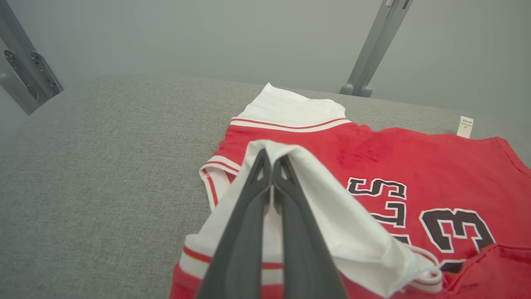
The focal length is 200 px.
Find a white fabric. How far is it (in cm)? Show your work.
Position in the image: (279, 106)
Edges: (253, 100), (344, 113)
Size in the image = √((344 - 253)² + (113 - 100)²) = 92 px
Physical size ≈ 13.4 cm
Depth = focal length × physical size / size in the image = 200 × 13.4 / 92 = 29.1 cm
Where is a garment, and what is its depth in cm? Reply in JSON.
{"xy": [441, 185], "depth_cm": 22.2}
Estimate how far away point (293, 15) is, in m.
0.51
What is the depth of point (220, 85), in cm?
33.8
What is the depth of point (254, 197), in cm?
7.4
